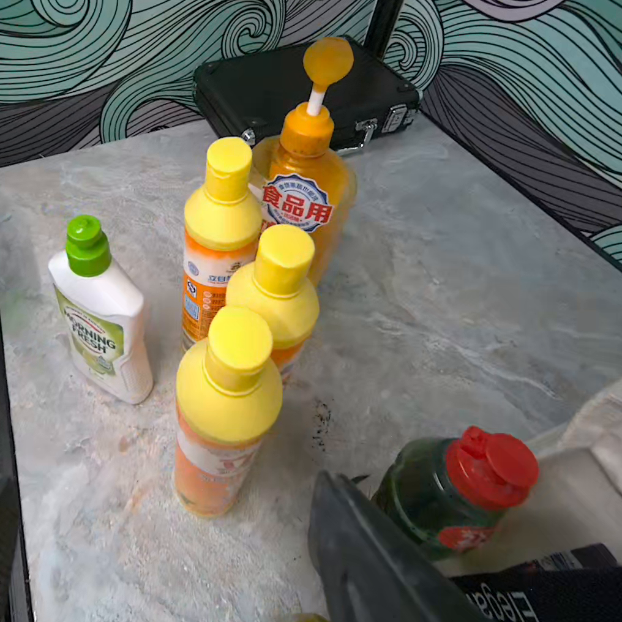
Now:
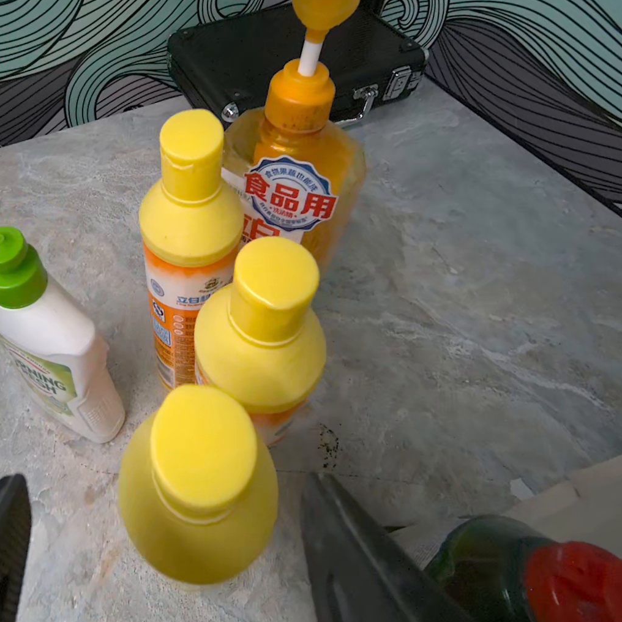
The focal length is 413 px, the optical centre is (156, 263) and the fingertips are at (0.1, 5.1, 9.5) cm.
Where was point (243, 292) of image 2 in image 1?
[264, 258]
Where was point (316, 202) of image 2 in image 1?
[317, 210]
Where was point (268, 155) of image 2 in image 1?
[281, 173]
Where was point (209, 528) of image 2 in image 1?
[242, 400]
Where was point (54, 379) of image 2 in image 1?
[107, 338]
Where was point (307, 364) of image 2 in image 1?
[305, 313]
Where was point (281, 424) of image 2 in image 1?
[285, 363]
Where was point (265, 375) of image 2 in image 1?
[275, 318]
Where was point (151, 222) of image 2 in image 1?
[194, 216]
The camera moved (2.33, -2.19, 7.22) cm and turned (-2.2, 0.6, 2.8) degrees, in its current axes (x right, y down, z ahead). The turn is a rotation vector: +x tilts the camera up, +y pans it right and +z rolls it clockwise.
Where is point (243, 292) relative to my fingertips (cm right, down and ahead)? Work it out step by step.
Same point in image 1: (264, 258)
Lens distortion: small
Corrected for the turn = (264, 258) rotated by (2.2, -0.6, -2.8) degrees = (259, 237)
Shift in y = 237 - 292 = -55 px
Pixels from centre = 237 - 263 = -26 px
Depth = (focal length * move down - pixels from centre * move ahead) / shift = (413 * (-2.19) - (-26) * 7.22) / (-55) = (-904.47 - (-187.72)) / (-55) = -716.75 / (-55) = 13.0 cm
Right of the camera = (x - centre x) * depth / focal length = (243 - 156) * 13.0 / 413 = 2.7 cm
Down from the camera = (y - centre y) * depth / focal length = (292 - 263) * 13.0 / 413 = 0.9 cm
Offset = (right, down, depth) - fingertips = (2.7, 0.9, 13.0) - (0.1, 5.1, 9.5) = (2.6, -4.2, 3.5) cm
Between the fingers? no
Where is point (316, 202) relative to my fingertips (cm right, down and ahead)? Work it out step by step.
Same point in image 1: (317, 210)
Lens distortion: small, but non-square pixels can throw off triangulation
Estimated depth ~ 23.1 cm
Right of the camera ~ 8.9 cm
Down from the camera ~ -3.2 cm
Offset = (right, down, depth) - fingertips = (8.9, -3.2, 23.1) - (0.1, 5.1, 9.5) = (8.8, -8.3, 13.6) cm
Between the fingers? no
